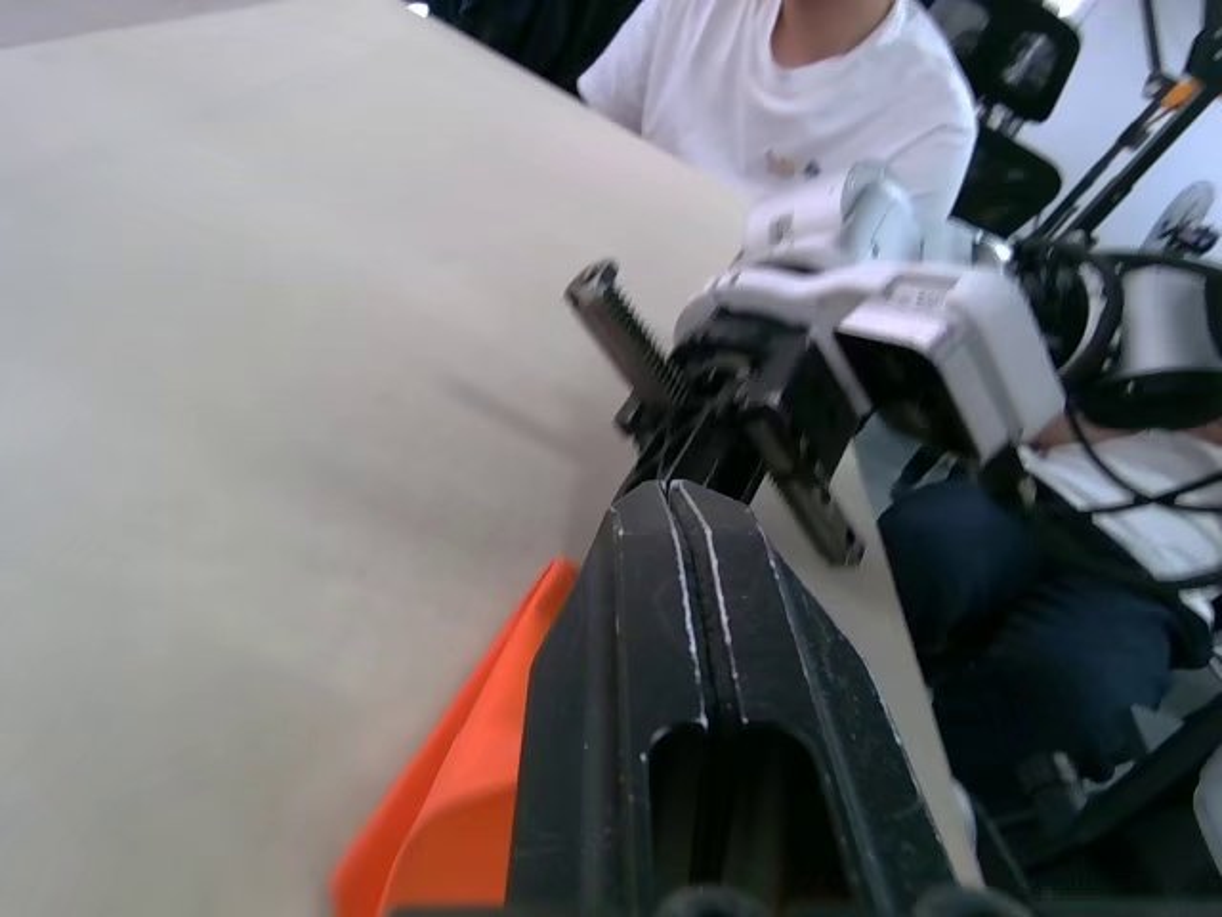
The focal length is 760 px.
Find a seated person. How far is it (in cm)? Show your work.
Location: (783, 94)
Endpoints: (591, 67), (975, 114)
Span in the image = sqrt((975 - 591)^2 + (114 - 67)^2) = 387 px
Actual span: about 46.0 cm
Distance = focal length * actual span / span in the image = 760 * 46.0 / 387 = 90.3 cm
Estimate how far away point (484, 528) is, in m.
0.20
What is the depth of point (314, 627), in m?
0.16
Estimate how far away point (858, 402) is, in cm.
21.6
